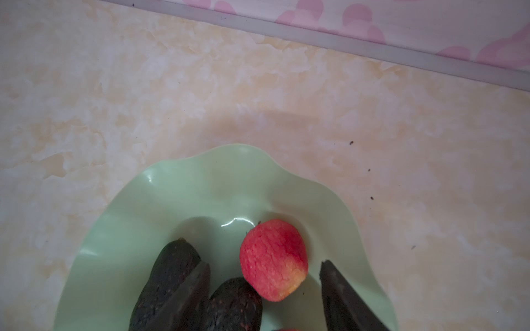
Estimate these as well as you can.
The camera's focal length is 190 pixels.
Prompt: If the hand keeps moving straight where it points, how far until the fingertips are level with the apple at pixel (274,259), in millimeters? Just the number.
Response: 28

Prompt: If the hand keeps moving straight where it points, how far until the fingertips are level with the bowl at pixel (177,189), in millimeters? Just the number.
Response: 64

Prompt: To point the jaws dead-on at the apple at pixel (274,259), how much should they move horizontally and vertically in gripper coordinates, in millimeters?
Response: 9 to the right; 27 down

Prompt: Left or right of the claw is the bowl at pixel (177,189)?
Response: left

